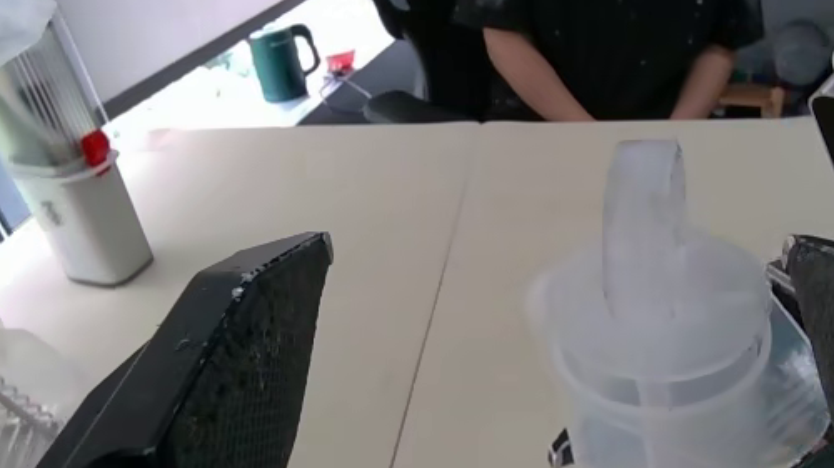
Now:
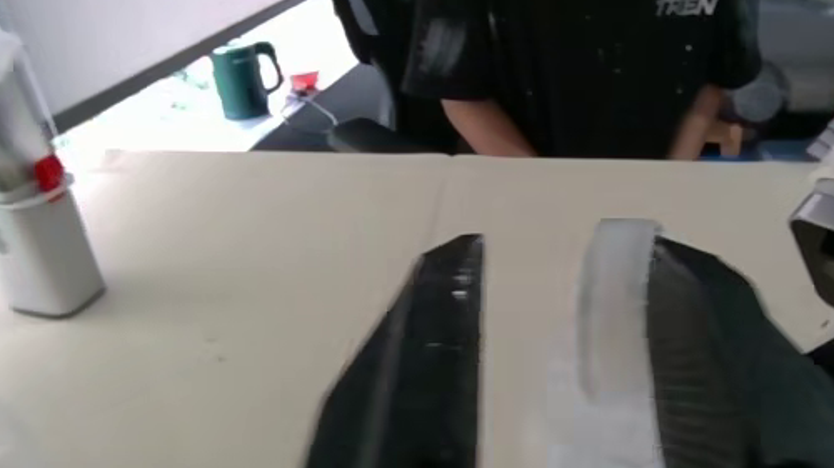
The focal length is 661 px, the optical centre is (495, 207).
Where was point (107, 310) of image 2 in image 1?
[155, 278]
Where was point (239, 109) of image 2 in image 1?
[278, 91]
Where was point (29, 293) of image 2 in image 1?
[83, 263]
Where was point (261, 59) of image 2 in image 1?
[297, 41]
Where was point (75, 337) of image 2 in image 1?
[127, 304]
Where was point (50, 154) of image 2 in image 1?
[97, 129]
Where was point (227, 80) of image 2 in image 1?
[266, 64]
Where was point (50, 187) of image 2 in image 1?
[98, 161]
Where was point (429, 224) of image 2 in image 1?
[460, 189]
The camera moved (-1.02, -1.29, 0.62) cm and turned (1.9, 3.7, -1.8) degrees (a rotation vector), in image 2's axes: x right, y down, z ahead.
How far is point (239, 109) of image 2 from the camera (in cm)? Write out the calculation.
Match in image 1: (278, 91)
Lens distortion: small
Without the rotation = (278, 91) rotated by (-1.9, -3.7, 1.8) degrees = (234, 103)
Shift in y = 103 - 109 = -6 px, too small to triangulate
Depth by eye ≈ 147.7 cm
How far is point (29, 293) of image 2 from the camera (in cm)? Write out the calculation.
Match in image 1: (83, 263)
Lens distortion: too large to triangulate
Depth by eye ≈ 43.3 cm
